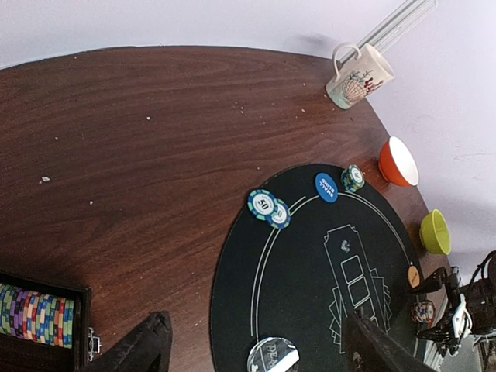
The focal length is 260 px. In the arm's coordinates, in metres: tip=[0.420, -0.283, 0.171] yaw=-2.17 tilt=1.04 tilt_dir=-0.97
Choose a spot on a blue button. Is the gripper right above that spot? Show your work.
Blue button: at (325, 187)
Where the gripper would land: (172, 320)
Offset right in the image ≈ 0.209 m
Offset up in the image ≈ 0.198 m
Image right, in the arm's axes = (cos(yaw), sin(yaw)) = (cos(-2.17), sin(-2.17)) = (-0.564, -0.826)
Image up, in the arm's axes = (-sin(yaw), cos(yaw)) = (0.826, -0.564)
Move = offset right × image right + offset up × image up = 0.209 × (-0.564, -0.826) + 0.198 × (0.826, -0.564) = (0.046, -0.284) m
New position = tip + move = (0.420, -0.283) + (0.046, -0.284) = (0.466, -0.567) m
Distance to move = √(0.046² + (-0.284)²) = 0.288 m
Lined up (within 0.02 m)? 0.288 ≥ 0.02, so no
